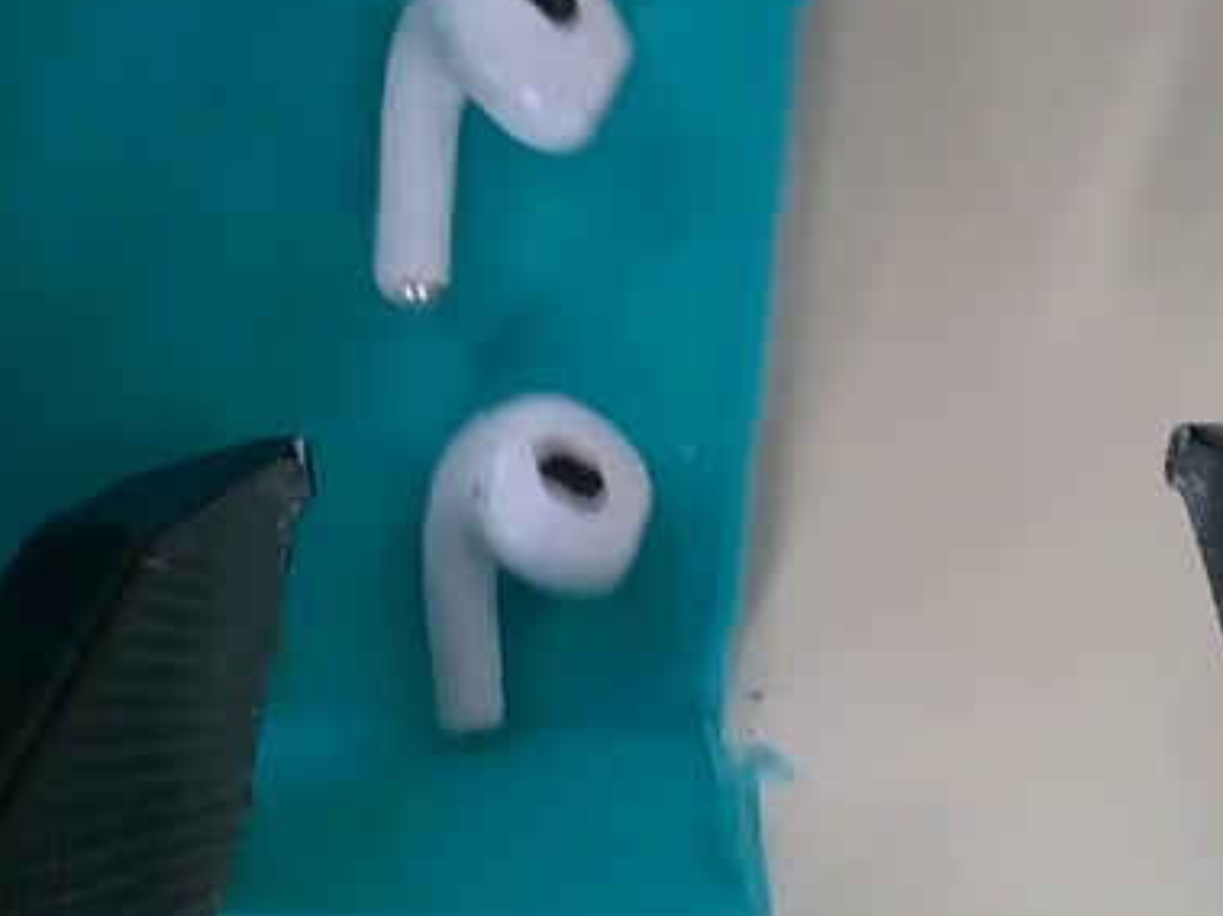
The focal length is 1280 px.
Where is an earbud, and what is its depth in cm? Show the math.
Location: (543, 495)
Endpoints: (431, 638), (608, 424)
Size in pixels = sqrt((608 - 431)^2 + (638 - 424)^2) = 278 px
True size: about 2.5 cm
Distance from the camera = focal length * true size / size in pixels = 1280 * 2.5 / 278 = 11.5 cm
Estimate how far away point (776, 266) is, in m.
0.125
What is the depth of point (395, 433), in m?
0.119
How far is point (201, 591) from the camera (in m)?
0.080
